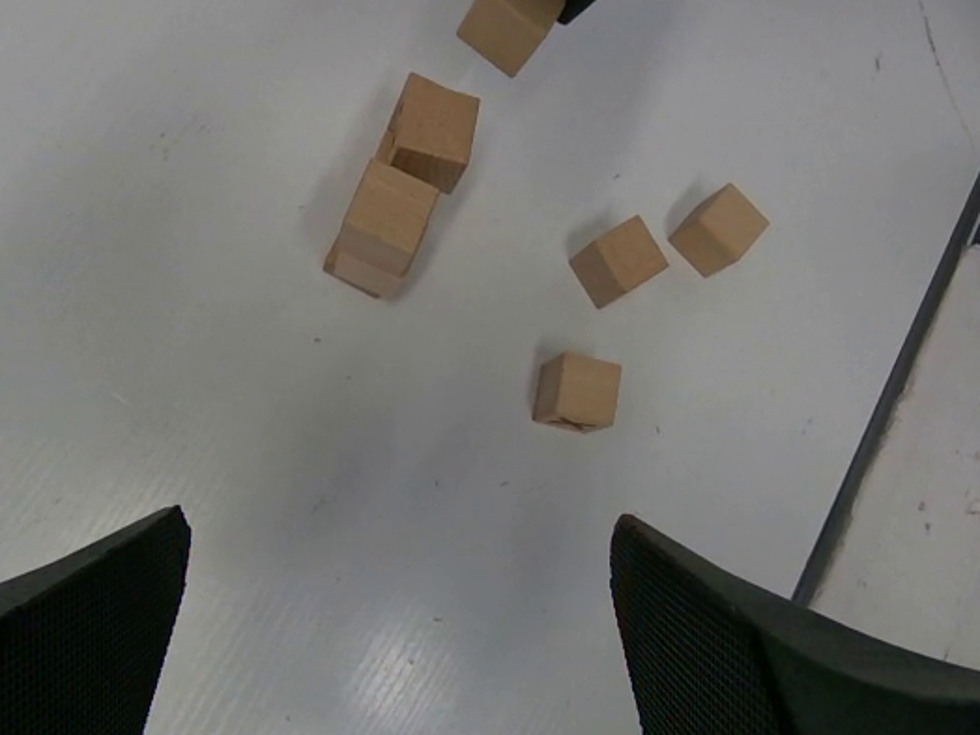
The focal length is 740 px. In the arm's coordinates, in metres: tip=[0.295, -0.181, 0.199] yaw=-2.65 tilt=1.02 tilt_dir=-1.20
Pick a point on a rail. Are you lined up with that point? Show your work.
Rail: at (904, 361)
Spot straight below the gripper: (330, 531)
Gap right in the image ~ 0.326 m
Gap up in the image ~ 0.100 m
Image right, in the arm's axes = (cos(yaw), sin(yaw)) = (cos(-2.65), sin(-2.65)) = (-0.882, -0.472)
Image up, in the arm's axes = (-sin(yaw), cos(yaw)) = (0.472, -0.882)
Move = gap right * image right + gap up * image up = 0.326 * (-0.882, -0.472) + 0.100 * (0.472, -0.882) = (-0.240, -0.242) m
Goal = tip + move = (0.295, -0.181) + (-0.240, -0.242) = (0.055, -0.423) m
Length of the move = sqrt((-0.240)**2 + (-0.242)**2) = 0.341 m
Lined up (within 0.02 m)? 0.341 >= 0.02, so no
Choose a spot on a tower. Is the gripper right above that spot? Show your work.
Tower: at (389, 221)
Spot straight below the gripper: (330, 531)
Gap right in the image ~ 0.014 m
Gap up in the image ~ 0.117 m
Image right, in the arm's axes = (cos(yaw), sin(yaw)) = (cos(-2.65), sin(-2.65)) = (-0.882, -0.472)
Image up, in the arm's axes = (-sin(yaw), cos(yaw)) = (0.472, -0.882)
Move = gap right * image right + gap up * image up = 0.014 * (-0.882, -0.472) + 0.117 * (0.472, -0.882) = (0.043, -0.110) m
Goal = tip + move = (0.295, -0.181) + (0.043, -0.110) = (0.338, -0.291) m
Length of the move = sqrt(0.043**2 + (-0.110)**2) = 0.118 m
Lined up (within 0.02 m)? 0.118 >= 0.02, so no
